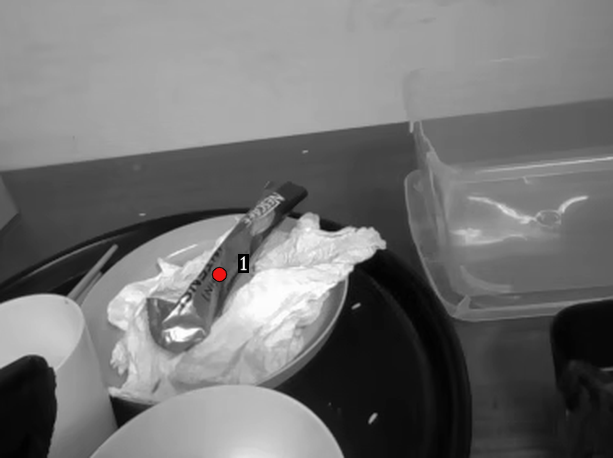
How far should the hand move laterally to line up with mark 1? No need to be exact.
left by 2 inches
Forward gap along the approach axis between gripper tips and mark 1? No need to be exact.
8 inches
